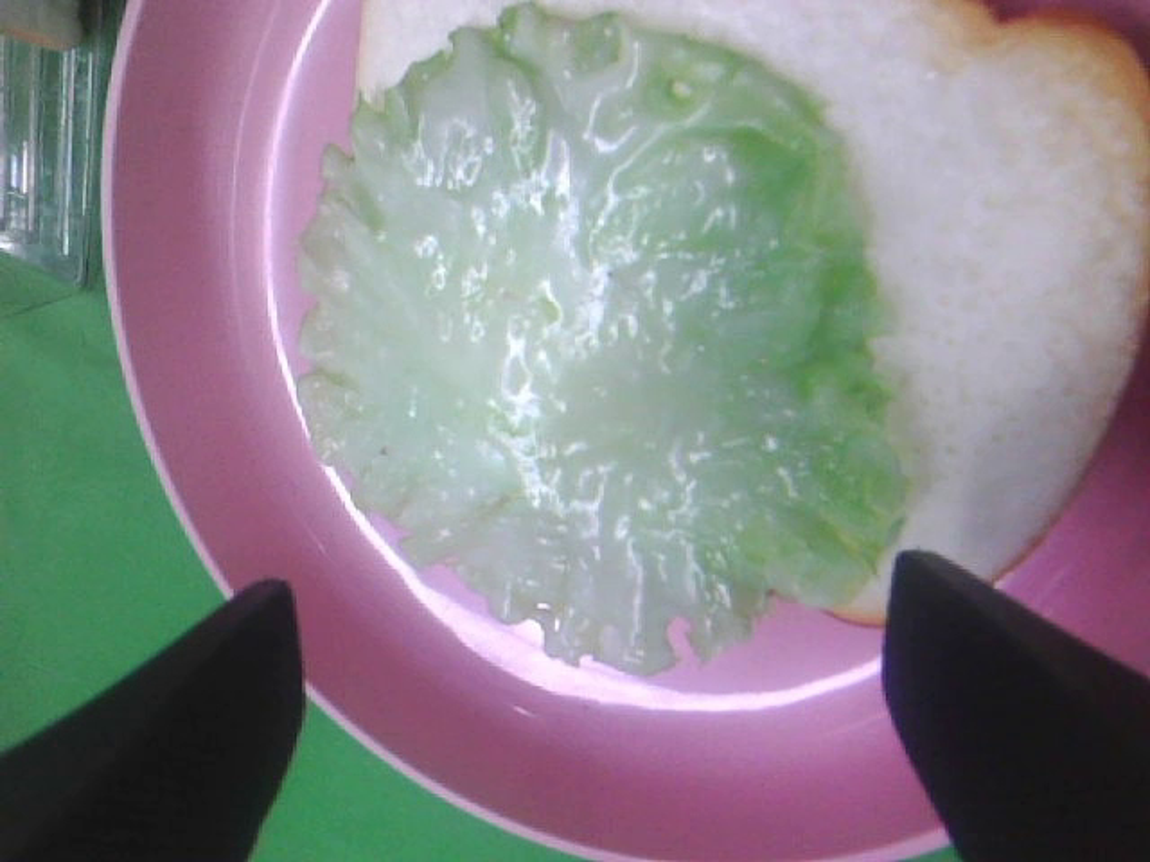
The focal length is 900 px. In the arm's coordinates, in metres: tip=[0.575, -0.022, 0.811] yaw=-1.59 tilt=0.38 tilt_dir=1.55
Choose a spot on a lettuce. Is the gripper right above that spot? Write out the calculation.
Lettuce: at (593, 360)
Spot straight below the gripper: (659, 498)
Offset right in the picture ~ -0.012 m
Offset up in the picture ~ 0.024 m
Picture right, in the arm's axes = (cos(yaw), sin(yaw)) = (cos(-1.59), sin(-1.59)) = (-0.019, -1.000)
Picture up, in the arm's axes = (-sin(yaw), cos(yaw)) = (1.000, -0.019)
Move = offset right * picture right + offset up * picture up = -0.012 * (-0.019, -1.000) + 0.024 * (1.000, -0.019) = (0.024, 0.012) m
New position = tip + move = (0.575, -0.022) + (0.024, 0.012) = (0.599, -0.010) m
Length of the move = sqrt(0.024**2 + 0.012**2) = 0.027 m
Lined up (within 0.02 m)? 0.027 >= 0.02, so no
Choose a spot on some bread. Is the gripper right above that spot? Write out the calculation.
Bread: at (973, 268)
Spot straight below the gripper: (659, 498)
Offset right in the picture ~ 0.043 m
Offset up in the picture ~ 0.044 m
Picture right, in the arm's axes = (cos(yaw), sin(yaw)) = (cos(-1.59), sin(-1.59)) = (-0.019, -1.000)
Picture up, in the arm's axes = (-sin(yaw), cos(yaw)) = (1.000, -0.019)
Move = offset right * picture right + offset up * picture up = 0.043 * (-0.019, -1.000) + 0.044 * (1.000, -0.019) = (0.043, -0.044) m
New position = tip + move = (0.575, -0.022) + (0.043, -0.044) = (0.618, -0.066) m
Length of the move = sqrt(0.043**2 + (-0.044)**2) = 0.062 m
Lined up (within 0.02 m)? 0.062 >= 0.02, so no
